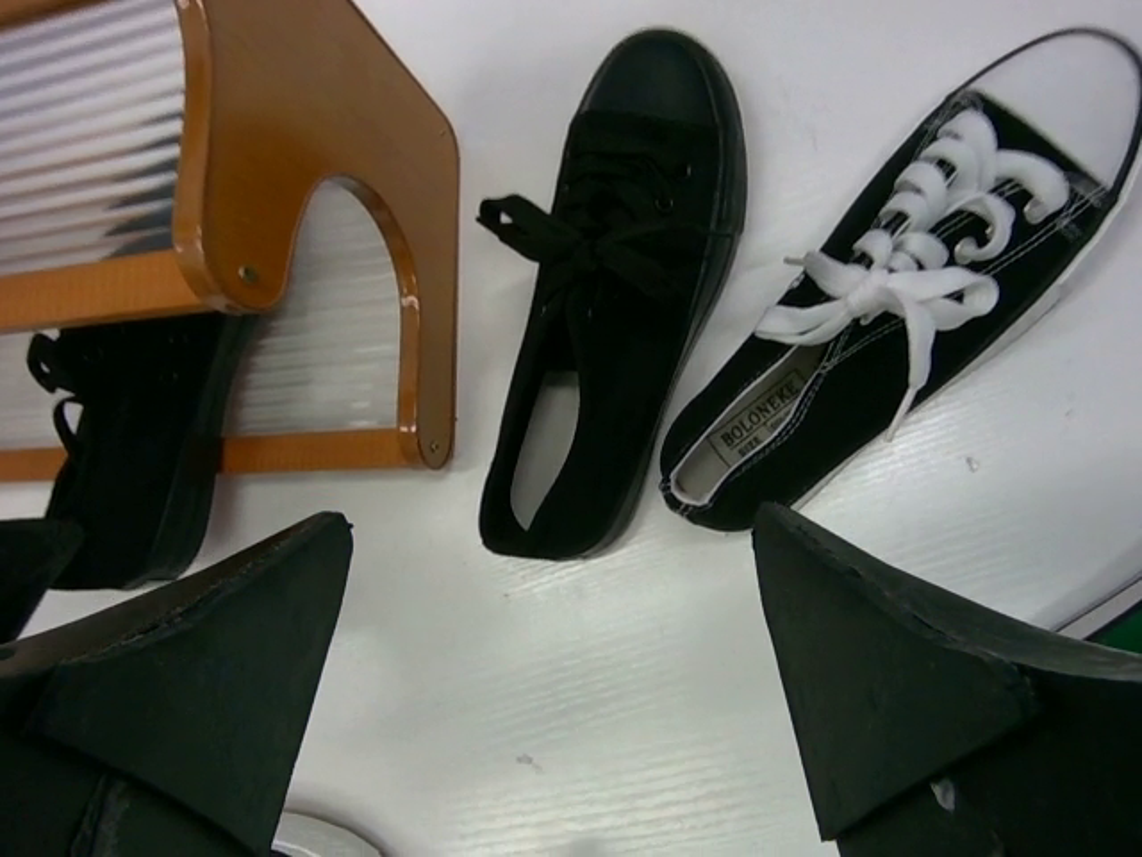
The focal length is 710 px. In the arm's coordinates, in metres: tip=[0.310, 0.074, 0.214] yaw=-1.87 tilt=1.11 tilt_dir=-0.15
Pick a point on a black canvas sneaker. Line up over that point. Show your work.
Black canvas sneaker: at (893, 304)
Going straight down, the gripper lands at: (690, 557)
Offset right in the image ≈ 0.086 m
Offset up in the image ≈ 0.076 m
Image right, in the arm's axes = (cos(yaw), sin(yaw)) = (cos(-1.87), sin(-1.87)) = (-0.295, -0.956)
Image up, in the arm's axes = (-sin(yaw), cos(yaw)) = (0.956, -0.295)
Move = offset right × image right + offset up × image up = 0.086 × (-0.295, -0.956) + 0.076 × (0.956, -0.295) = (0.047, -0.105) m
New position = tip + move = (0.310, 0.074) + (0.047, -0.105) = (0.357, -0.031) m
Length of the move = √(0.047² + (-0.105)²) = 0.115 m
Already lined up (within 0.02 m)? 0.115 ≥ 0.02, so no
